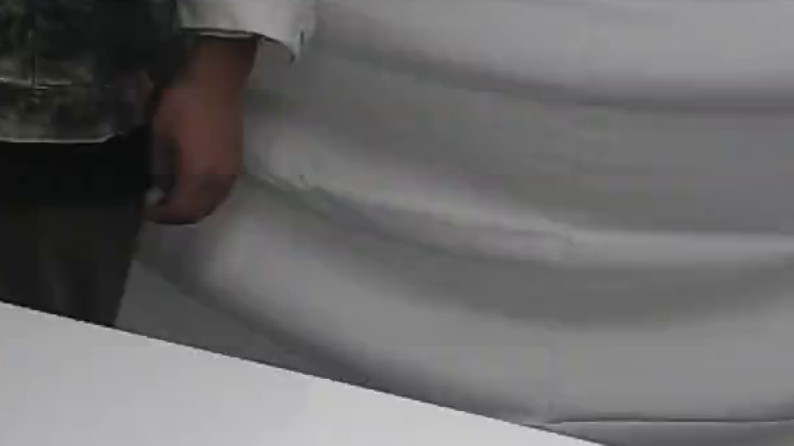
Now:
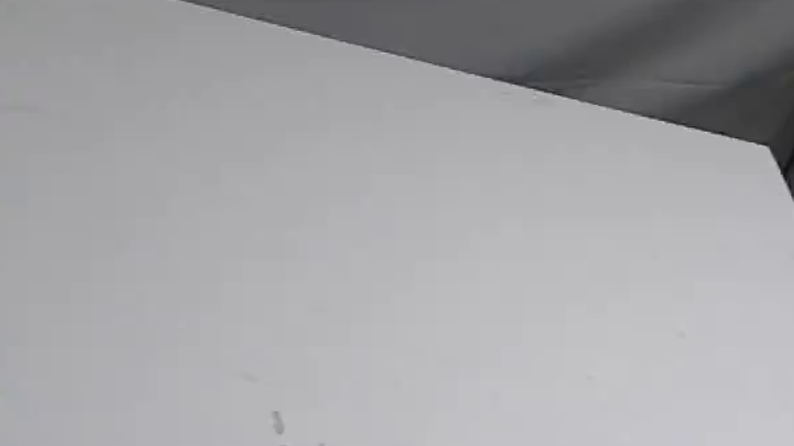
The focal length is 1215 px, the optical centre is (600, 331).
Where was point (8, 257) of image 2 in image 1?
out of view
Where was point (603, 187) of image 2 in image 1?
out of view
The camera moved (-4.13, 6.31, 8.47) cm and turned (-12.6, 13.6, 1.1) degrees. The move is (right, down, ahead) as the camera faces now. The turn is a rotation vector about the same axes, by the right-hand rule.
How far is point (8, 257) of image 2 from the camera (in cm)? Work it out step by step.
Same point in image 1: out of view, so can't triangulate
Depth ≈ 43.6 cm
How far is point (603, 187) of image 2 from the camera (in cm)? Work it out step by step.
Same point in image 1: out of view, so can't triangulate
Depth ≈ 62.6 cm
